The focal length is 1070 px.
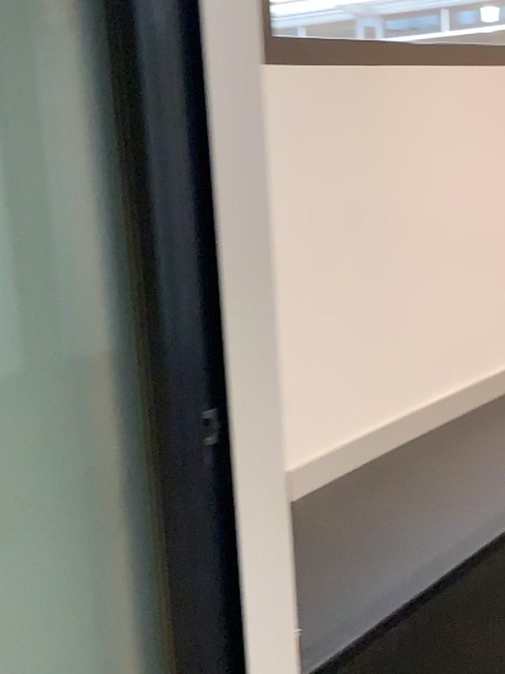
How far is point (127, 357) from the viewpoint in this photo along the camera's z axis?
4.38ft

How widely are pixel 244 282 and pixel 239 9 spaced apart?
0.42 meters

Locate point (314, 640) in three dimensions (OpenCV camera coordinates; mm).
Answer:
(114, 554, 1954)

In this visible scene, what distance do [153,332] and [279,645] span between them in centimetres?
75

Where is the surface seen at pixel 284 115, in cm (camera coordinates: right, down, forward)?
(8, -52, 254)

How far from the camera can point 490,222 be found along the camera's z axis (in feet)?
11.3

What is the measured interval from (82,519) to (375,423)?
167 centimetres

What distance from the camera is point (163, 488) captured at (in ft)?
4.64

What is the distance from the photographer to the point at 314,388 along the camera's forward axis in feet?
9.01

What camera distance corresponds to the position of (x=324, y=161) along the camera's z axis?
106 inches

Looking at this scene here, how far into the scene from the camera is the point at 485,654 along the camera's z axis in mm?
2420

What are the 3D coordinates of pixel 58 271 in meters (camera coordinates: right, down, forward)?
(-0.25, -0.08, 1.36)

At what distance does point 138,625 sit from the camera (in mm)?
1473

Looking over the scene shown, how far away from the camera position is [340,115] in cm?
274

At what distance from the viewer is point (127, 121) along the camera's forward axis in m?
1.28
